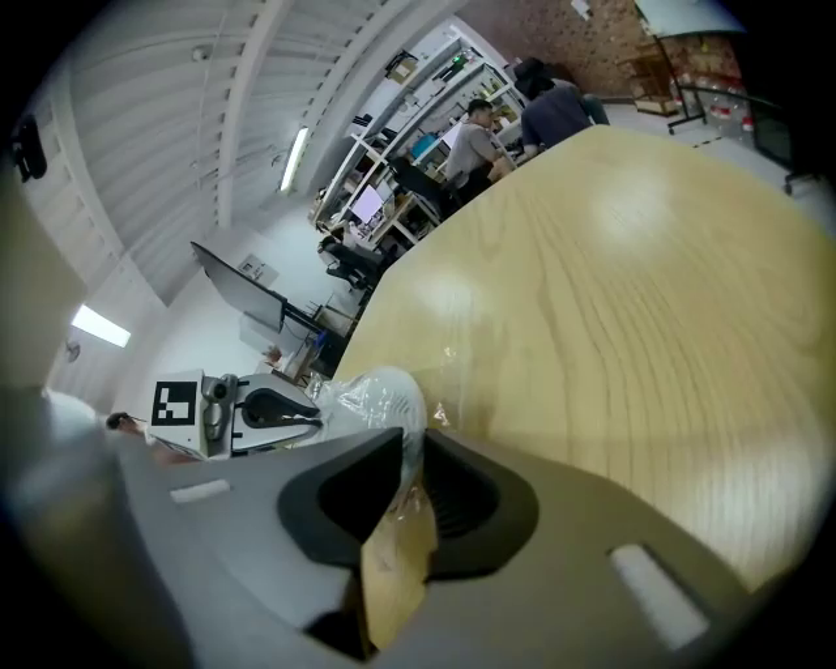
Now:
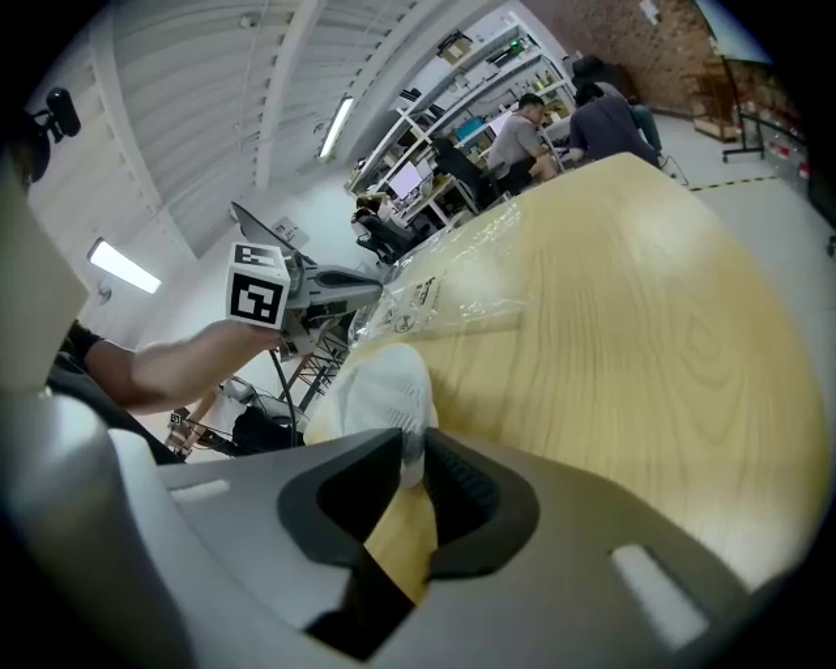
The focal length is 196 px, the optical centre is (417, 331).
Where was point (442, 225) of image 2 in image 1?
[409, 244]
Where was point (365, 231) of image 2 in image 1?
[333, 260]
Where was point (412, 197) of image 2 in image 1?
[376, 221]
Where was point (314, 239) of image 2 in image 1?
[282, 274]
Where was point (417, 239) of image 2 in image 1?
[386, 261]
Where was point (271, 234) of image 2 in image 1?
[237, 274]
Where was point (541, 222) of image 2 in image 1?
[528, 202]
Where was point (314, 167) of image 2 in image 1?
[275, 202]
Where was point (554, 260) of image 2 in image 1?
[564, 235]
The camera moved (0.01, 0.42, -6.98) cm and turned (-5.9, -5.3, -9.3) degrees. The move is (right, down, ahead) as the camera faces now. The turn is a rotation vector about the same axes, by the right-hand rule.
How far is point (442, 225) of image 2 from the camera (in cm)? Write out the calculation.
Match in image 1: (409, 244)
Lens distortion: small
With the camera's turn undone = (409, 244) rotated by (5.9, 5.3, 9.3) degrees = (444, 220)
Shift in y = 220 - 225 = -5 px, too small to triangulate
Depth by eye ≈ 273.7 cm
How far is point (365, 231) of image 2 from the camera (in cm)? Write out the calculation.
Match in image 1: (333, 260)
Lens distortion: small
With the camera's turn undone = (333, 260) rotated by (5.9, 5.3, 9.3) degrees = (364, 227)
Shift in y = 227 - 231 = -4 px, too small to triangulate
Depth by eye ≈ 222.5 cm
